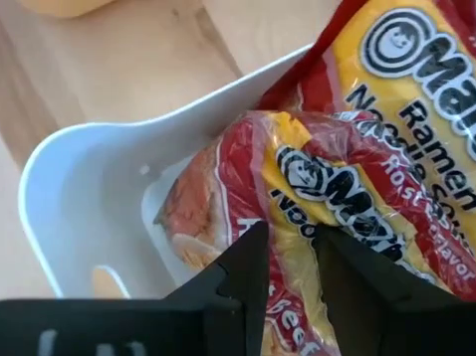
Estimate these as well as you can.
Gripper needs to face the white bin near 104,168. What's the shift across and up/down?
Left: 78 millimetres, up: 14 millimetres
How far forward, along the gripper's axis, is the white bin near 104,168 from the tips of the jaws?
31 millimetres
